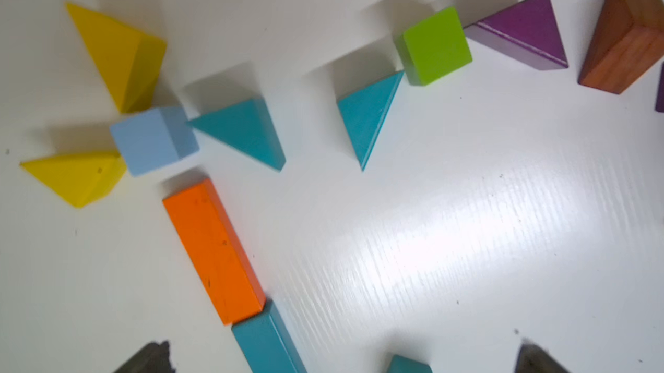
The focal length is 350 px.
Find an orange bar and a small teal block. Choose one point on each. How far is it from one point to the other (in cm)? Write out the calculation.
Orange bar: at (198, 216), depth ≈ 21.7 cm
Small teal block: at (264, 342), depth ≈ 23.5 cm
Gap in the image plane ≈ 9.0 cm
Depth gap = 23.5 − 21.7 = 1.8 cm
Distance = √(gap in the image plane² + depth gap²) = √(9.0² + 1.8²) = 9.2 cm
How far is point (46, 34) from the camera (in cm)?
20.7
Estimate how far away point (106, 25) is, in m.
0.18
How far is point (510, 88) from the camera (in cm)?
21.6
